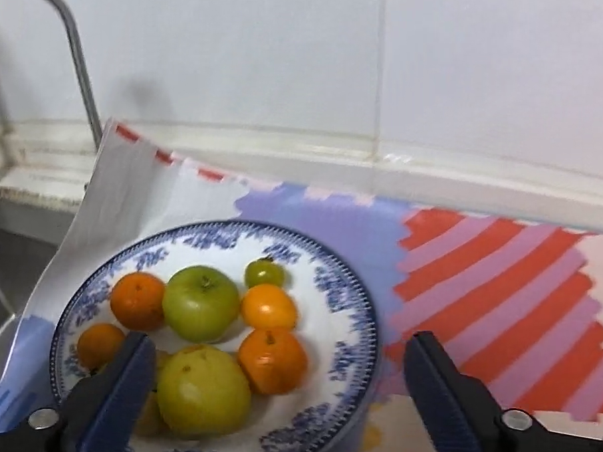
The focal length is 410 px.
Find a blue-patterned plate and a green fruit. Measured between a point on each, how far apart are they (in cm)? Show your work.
Blue-patterned plate: pixel (286, 430), depth ~ 19.8 cm
Green fruit: pixel (201, 301), depth ~ 23.6 cm
Gap in the image plane ~ 8.1 cm
Depth gap = 23.6 - 19.8 = 3.8 cm
Total distance = sqrt(gap in the image plane**2 + depth gap**2) = sqrt(8.1**2 + 3.8**2) = 8.9 cm
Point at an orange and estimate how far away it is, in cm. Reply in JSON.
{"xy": [272, 358], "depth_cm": 21.0}
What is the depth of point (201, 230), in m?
0.335
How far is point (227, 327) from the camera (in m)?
0.242
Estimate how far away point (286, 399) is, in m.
0.217
